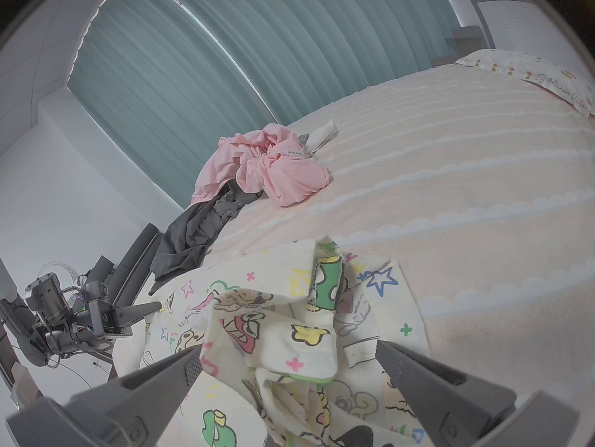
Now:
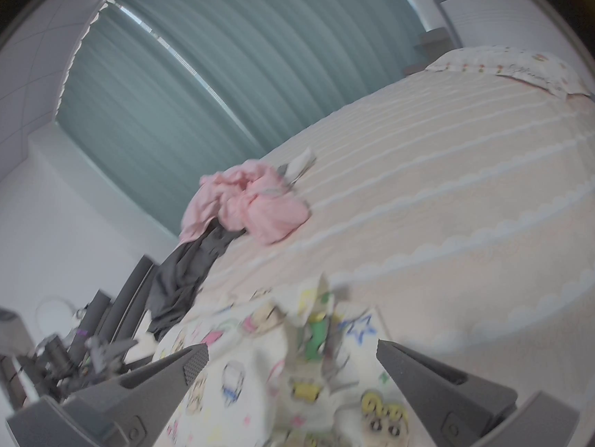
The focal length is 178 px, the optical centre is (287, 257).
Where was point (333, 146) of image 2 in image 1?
[356, 122]
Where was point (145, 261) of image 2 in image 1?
[150, 229]
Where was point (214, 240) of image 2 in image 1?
[227, 203]
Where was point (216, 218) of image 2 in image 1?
[232, 179]
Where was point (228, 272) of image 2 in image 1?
[240, 233]
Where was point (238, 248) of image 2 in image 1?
[252, 212]
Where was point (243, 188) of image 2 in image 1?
[263, 150]
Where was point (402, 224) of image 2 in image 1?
[425, 193]
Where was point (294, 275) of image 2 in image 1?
[312, 233]
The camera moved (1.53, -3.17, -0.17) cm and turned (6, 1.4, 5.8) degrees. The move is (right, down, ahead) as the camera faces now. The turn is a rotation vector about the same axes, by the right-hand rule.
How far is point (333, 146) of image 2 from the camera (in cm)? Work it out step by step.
Same point in image 1: (356, 122)
Lens distortion: too large to triangulate
Depth by eye ≈ 44.4 cm
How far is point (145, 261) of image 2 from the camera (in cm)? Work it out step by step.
Same point in image 1: (150, 229)
Lens distortion: too large to triangulate
Depth by eye ≈ 181.5 cm
